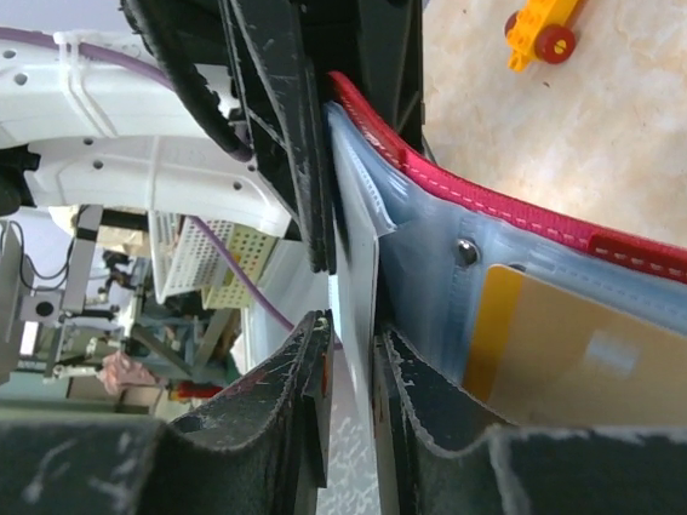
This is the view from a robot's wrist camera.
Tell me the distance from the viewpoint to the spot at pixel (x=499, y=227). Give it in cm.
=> 10.4 centimeters, roughly.
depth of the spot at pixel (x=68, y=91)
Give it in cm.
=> I'd estimate 30.6 centimeters.
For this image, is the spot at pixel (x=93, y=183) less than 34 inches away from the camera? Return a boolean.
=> true
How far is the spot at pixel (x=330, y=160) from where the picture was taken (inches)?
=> It's 6.0 inches away.
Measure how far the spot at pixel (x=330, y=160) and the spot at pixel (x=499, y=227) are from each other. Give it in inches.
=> I'd say 2.5 inches.
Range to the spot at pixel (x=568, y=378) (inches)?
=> It's 4.3 inches away.
